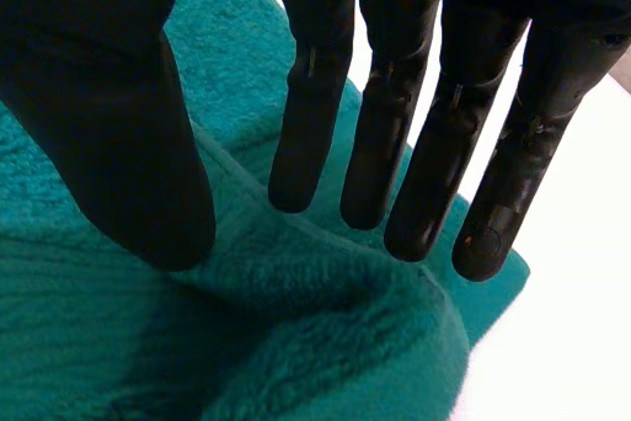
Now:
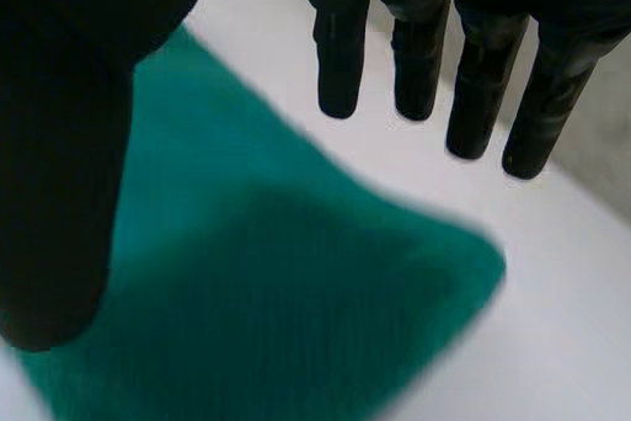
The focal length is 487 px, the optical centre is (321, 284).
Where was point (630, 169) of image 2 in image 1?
out of view
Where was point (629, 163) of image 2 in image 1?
out of view
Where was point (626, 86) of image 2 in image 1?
out of view
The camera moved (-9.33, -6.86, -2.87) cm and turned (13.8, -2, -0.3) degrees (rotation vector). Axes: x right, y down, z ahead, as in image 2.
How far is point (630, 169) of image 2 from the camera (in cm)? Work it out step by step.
Same point in image 1: out of view, so can't triangulate
Estimated depth: about 54.6 cm
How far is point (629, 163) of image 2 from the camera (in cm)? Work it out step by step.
Same point in image 1: out of view, so can't triangulate
Estimated depth: about 54.4 cm
